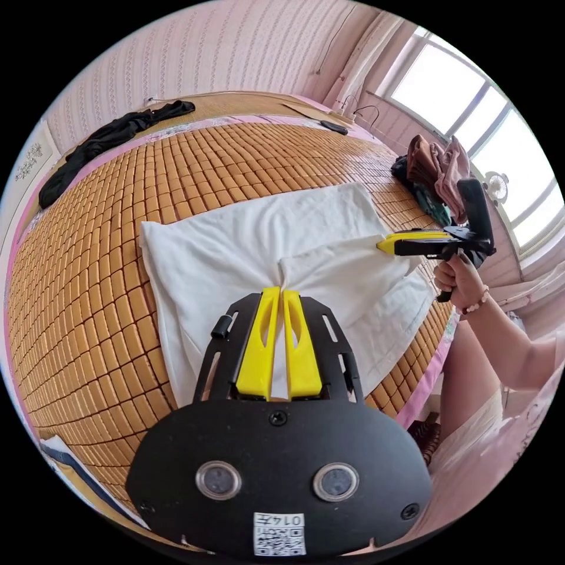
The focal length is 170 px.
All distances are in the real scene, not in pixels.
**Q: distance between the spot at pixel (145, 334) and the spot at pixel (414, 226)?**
63.1 cm.

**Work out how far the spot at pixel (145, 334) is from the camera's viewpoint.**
14.1 cm.

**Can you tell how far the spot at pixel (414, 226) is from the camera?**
37.8 cm.

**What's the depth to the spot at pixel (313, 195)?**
28.9 cm.

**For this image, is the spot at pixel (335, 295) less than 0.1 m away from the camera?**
No.

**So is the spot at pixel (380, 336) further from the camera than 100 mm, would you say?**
Yes.

